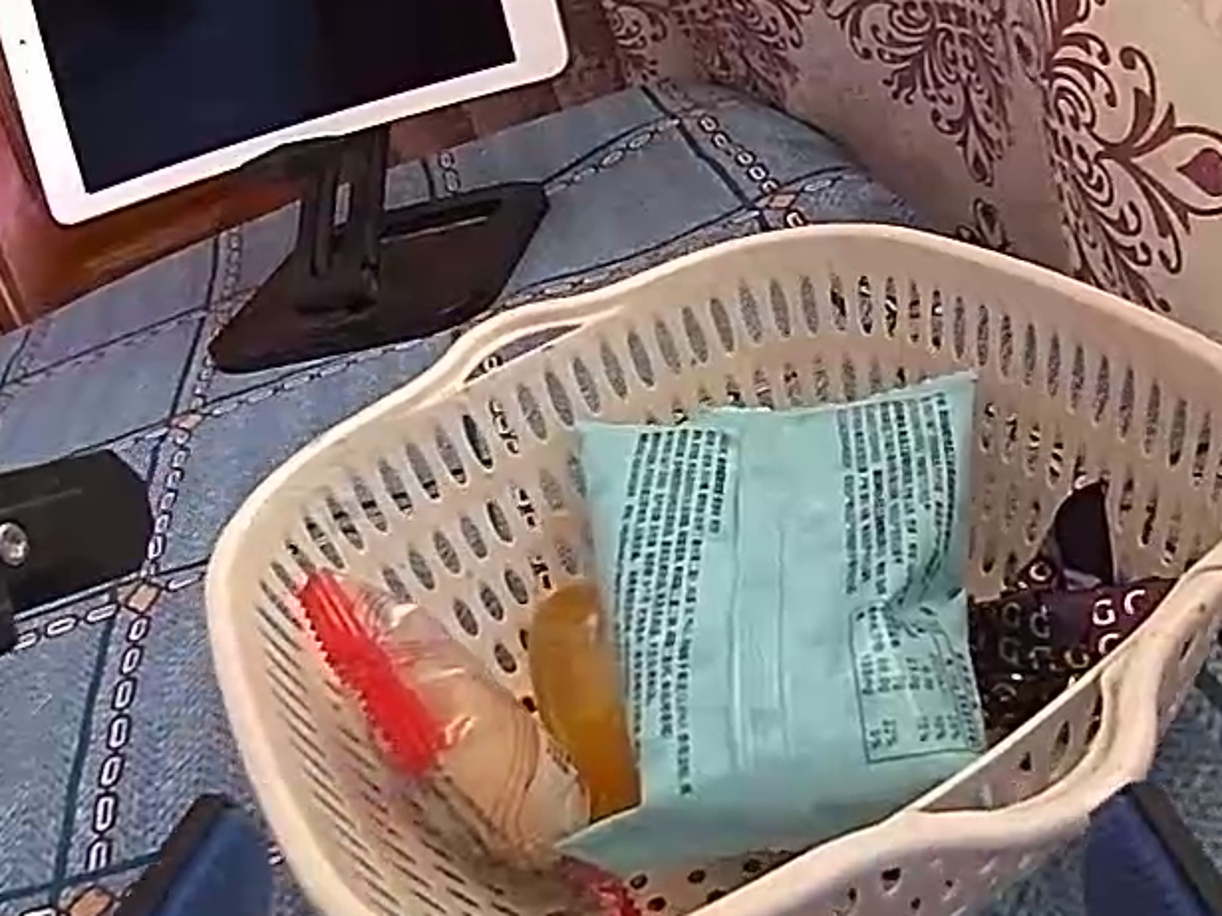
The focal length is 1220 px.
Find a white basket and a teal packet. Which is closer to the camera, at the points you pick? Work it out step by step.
White basket: pixel (438, 495), depth ≈ 26.2 cm
Teal packet: pixel (779, 557), depth ≈ 21.0 cm
Compare the depths: 21.0 < 26.2
Closer: teal packet
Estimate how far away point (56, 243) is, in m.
1.037
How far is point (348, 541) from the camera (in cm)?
25.3
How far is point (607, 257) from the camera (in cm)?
48.6
